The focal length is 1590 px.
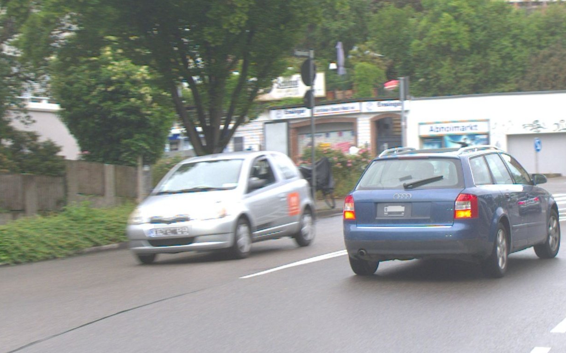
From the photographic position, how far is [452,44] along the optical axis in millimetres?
65973

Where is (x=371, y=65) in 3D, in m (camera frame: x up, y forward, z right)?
(4.35, 62.27, 3.47)

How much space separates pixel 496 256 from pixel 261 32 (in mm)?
16437

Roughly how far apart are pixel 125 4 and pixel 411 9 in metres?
38.8

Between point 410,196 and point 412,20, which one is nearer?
point 410,196

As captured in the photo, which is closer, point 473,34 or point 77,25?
point 77,25

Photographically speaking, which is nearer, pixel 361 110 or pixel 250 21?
pixel 250 21

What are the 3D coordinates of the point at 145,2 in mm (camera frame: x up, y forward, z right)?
(3493, 31934, -2781)

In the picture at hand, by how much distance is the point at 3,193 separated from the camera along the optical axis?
32.2 metres

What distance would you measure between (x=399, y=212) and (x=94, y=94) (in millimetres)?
26101

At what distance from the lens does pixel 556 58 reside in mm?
64766

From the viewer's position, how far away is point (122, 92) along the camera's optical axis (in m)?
41.5

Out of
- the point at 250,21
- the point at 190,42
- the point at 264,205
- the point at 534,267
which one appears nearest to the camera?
the point at 534,267

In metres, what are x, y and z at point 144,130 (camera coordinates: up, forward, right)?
(1.21, 41.75, -3.66)

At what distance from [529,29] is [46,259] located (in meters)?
43.3

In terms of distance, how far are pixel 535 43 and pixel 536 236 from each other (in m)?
48.0

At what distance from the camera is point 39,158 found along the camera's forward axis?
118ft

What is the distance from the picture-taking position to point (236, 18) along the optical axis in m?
32.1

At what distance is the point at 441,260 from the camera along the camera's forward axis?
16947 millimetres

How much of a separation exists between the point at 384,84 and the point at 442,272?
45312 millimetres

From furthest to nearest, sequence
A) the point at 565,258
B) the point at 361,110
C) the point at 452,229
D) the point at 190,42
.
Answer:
the point at 361,110 → the point at 190,42 → the point at 565,258 → the point at 452,229

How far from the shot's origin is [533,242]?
60.0ft

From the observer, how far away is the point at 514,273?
18.3 metres
